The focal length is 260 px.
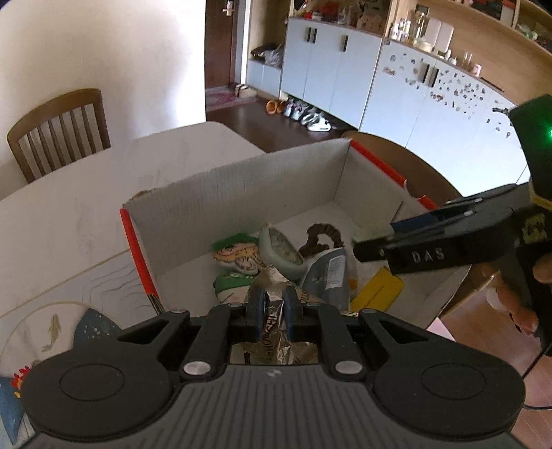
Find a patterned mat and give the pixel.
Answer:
(51, 331)

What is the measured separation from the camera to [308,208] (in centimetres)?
36.2

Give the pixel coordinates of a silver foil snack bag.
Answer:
(274,325)

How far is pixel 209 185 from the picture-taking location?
242 mm

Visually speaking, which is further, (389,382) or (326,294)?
(326,294)

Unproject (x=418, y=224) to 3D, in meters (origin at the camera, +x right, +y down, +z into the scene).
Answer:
(0.135, -0.005, 0.214)

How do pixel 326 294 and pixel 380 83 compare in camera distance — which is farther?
pixel 380 83

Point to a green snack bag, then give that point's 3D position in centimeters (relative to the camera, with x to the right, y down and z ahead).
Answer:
(234, 255), at (-4.0, 2.7, 26.4)

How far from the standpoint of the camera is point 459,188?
1415mm

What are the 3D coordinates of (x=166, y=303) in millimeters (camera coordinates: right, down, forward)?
(-114, 78, 250)

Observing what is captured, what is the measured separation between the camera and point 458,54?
113.4 cm

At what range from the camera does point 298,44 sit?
1.88m

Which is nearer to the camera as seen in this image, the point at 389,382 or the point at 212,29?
the point at 389,382

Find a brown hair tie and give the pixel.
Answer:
(322, 235)

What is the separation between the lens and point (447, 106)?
1.22 m

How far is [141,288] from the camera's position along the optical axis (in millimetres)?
263

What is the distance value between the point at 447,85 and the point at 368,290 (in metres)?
1.65

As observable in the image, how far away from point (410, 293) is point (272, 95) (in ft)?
8.78

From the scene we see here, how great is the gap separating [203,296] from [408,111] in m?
1.80

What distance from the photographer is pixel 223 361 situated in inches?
2.41

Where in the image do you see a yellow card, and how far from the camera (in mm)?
(377,288), 221 mm

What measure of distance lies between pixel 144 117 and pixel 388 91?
1.57 meters
